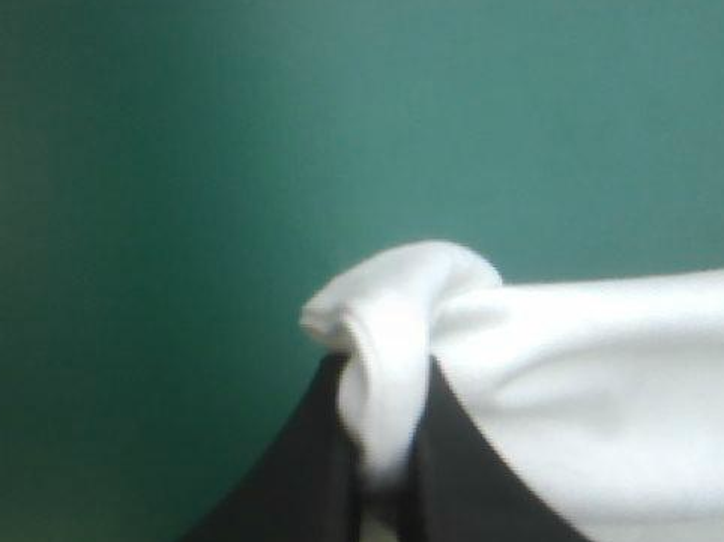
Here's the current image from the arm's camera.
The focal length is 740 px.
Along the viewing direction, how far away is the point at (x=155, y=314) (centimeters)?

35 centimeters

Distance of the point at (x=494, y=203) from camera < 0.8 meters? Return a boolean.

True

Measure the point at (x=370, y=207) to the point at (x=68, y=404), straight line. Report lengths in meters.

0.16 meters

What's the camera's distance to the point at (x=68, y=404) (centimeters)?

34 centimeters

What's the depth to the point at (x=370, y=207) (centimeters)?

36 centimeters

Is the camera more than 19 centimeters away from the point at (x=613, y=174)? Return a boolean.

True

